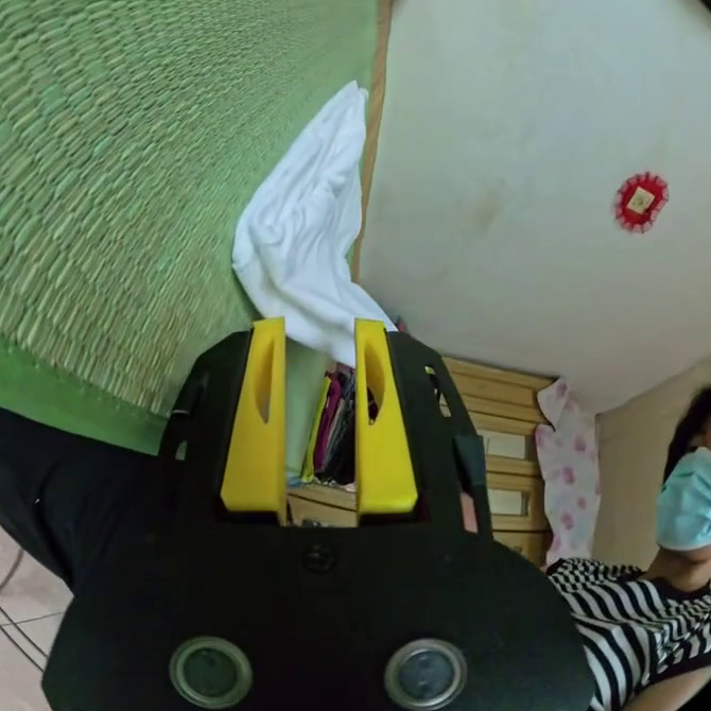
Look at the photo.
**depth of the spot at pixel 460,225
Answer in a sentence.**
Seen from the camera, the spot at pixel 460,225 lies at a depth of 117.6 centimeters.

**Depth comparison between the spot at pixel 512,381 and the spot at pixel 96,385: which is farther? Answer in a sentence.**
In this photo, of the spot at pixel 512,381 and the spot at pixel 96,385, the more distant one is the spot at pixel 512,381.

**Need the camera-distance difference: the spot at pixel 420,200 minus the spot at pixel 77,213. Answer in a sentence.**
Seen from the camera, the spot at pixel 420,200 lies further off than the spot at pixel 77,213 by about 104.2 centimeters.

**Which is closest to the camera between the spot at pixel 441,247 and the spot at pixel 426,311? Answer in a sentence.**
Weighing the spot at pixel 441,247 against the spot at pixel 426,311 for camera distance, the nearer is the spot at pixel 441,247.

